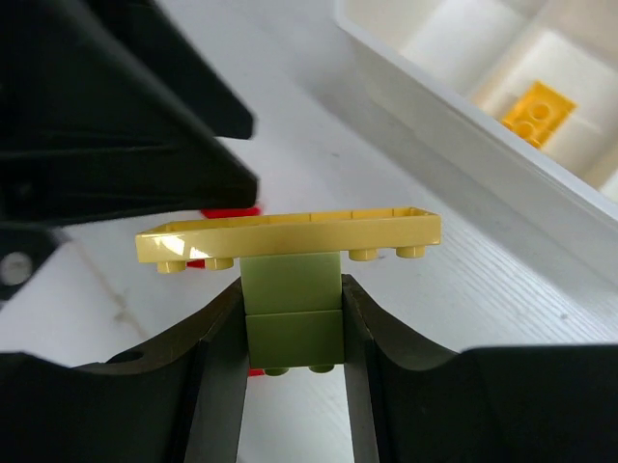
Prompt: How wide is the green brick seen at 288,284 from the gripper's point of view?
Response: Looks like 1.9 centimeters.

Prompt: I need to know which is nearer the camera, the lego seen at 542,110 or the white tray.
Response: The nearer one is the lego.

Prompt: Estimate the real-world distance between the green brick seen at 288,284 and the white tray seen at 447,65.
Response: 25.0 centimeters or so.

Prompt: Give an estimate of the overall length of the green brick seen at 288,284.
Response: Around 3.1 centimeters long.

